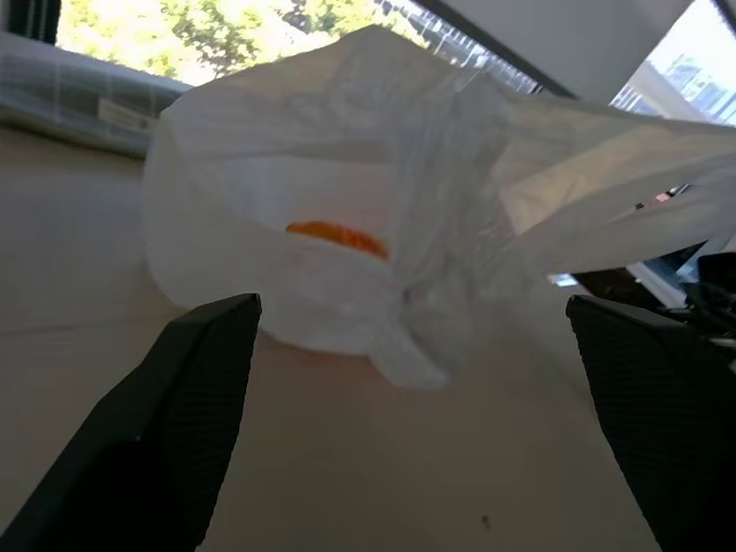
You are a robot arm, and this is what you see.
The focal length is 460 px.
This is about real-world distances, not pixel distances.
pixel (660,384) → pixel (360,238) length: 21 centimeters.
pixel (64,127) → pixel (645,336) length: 42 centimeters.
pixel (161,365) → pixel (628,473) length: 8 centimeters.
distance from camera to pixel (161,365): 7 centimeters.
